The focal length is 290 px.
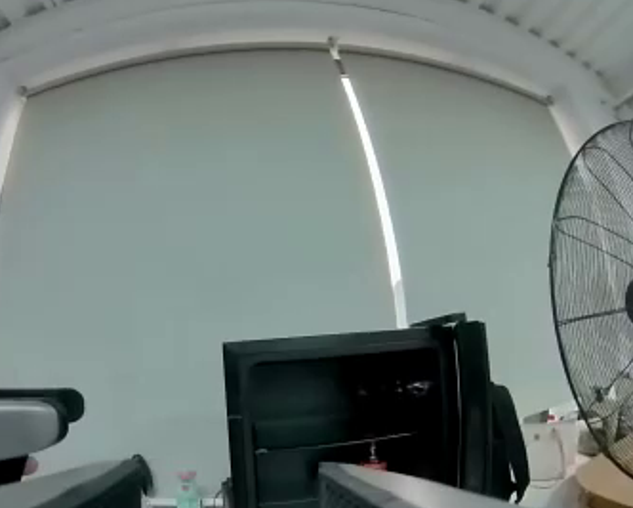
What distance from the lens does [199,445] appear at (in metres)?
0.791

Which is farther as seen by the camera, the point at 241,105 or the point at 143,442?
the point at 241,105

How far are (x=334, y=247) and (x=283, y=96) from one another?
2.664 feet

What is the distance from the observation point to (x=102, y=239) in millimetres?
959

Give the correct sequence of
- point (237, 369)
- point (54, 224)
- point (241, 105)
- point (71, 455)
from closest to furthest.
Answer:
point (237, 369) < point (71, 455) < point (54, 224) < point (241, 105)

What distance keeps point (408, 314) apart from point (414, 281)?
0.138 meters

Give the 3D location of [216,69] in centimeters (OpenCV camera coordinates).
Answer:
(-45.5, -99.5, 140.8)

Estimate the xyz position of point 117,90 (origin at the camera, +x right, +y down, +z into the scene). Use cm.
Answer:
(-95.5, -93.5, 125.3)

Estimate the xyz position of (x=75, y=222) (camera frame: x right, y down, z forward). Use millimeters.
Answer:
(-982, -195, 956)

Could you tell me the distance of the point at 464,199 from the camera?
144.9cm

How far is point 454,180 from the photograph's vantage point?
147.4cm

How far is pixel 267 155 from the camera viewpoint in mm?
1258

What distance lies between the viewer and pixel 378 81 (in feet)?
5.274

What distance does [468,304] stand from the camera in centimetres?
125.7

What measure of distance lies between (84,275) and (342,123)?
133.4cm

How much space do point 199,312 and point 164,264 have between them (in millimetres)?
233

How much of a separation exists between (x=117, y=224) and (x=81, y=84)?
3.361 feet

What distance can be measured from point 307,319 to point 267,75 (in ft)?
4.103

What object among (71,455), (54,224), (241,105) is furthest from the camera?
(241,105)

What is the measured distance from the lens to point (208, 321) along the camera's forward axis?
95.3 cm

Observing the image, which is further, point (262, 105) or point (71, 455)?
point (262, 105)

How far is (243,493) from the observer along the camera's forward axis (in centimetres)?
30.9

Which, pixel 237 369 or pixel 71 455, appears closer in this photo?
pixel 237 369
